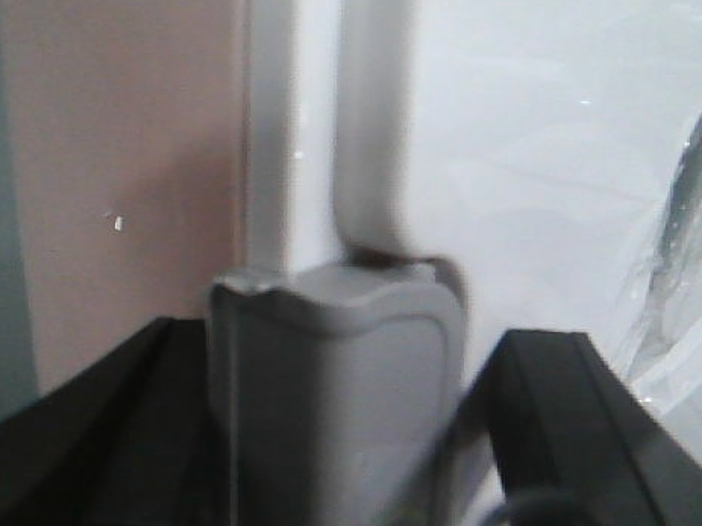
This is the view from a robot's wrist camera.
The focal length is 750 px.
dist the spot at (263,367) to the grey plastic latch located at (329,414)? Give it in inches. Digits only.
0.4
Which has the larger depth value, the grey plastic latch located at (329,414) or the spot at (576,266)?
spot at (576,266)
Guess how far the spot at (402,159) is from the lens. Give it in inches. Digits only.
3.5
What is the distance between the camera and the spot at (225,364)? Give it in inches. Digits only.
3.7
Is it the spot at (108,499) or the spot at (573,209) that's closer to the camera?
spot at (108,499)
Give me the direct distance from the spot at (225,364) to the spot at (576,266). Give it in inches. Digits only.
3.1
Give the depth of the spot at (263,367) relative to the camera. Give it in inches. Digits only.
3.5
